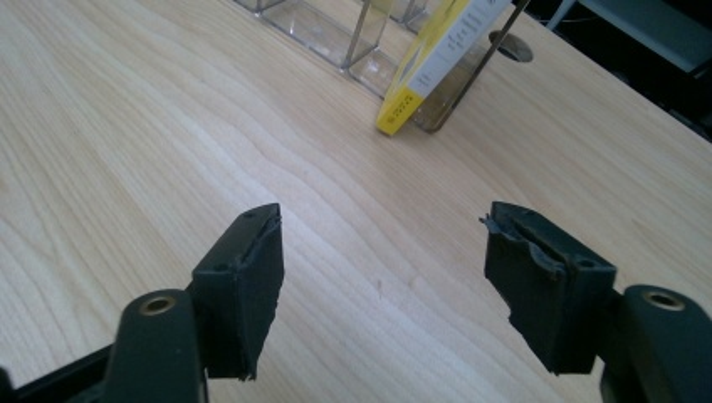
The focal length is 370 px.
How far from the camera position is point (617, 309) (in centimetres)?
6.5

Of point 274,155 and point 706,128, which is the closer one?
point 274,155

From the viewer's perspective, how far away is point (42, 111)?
18.6 cm

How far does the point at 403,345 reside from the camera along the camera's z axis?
174 millimetres

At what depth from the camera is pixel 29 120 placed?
7.17 inches

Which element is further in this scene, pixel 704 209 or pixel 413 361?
pixel 704 209

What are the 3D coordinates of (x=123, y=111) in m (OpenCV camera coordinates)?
(-0.128, -0.050, 0.200)

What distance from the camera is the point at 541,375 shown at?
0.185m

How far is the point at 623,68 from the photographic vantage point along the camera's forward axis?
172.5 centimetres

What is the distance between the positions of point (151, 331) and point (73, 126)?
182 millimetres

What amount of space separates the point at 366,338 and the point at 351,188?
0.084 meters

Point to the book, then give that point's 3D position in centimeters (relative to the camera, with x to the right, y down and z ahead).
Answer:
(435, 64), at (4.3, -7.3, 19.2)

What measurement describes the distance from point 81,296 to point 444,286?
16.8 cm

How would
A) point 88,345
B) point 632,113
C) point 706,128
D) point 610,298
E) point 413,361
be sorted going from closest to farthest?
point 610,298, point 88,345, point 413,361, point 632,113, point 706,128

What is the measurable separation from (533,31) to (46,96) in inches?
16.89

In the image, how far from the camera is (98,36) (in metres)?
0.224

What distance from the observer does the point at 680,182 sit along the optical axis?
0.314 meters

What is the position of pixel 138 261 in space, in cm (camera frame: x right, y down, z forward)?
(-9.6, 2.6, 16.1)
